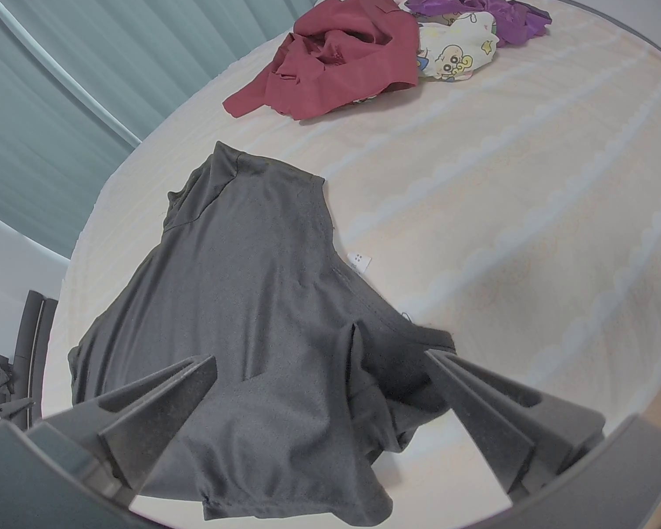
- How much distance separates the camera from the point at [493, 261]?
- It's roughly 13.7 centimetres from the lens.
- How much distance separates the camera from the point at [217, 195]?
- It's roughly 27.1 centimetres from the lens.
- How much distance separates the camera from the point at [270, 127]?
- It's roughly 30.7 centimetres from the lens.
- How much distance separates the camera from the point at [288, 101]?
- It's roughly 27.1 centimetres from the lens.
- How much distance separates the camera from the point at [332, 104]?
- It's roughly 22.4 centimetres from the lens.
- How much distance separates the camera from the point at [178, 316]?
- It's roughly 21.7 centimetres from the lens.
